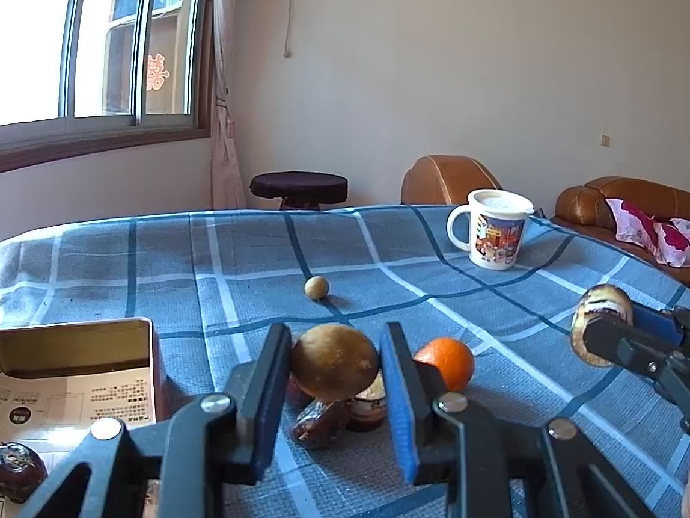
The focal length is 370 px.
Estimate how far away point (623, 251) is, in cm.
41.7
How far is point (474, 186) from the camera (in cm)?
141.8
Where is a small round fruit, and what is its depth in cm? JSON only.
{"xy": [333, 359], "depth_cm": 10.8}
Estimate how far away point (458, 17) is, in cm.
215.6
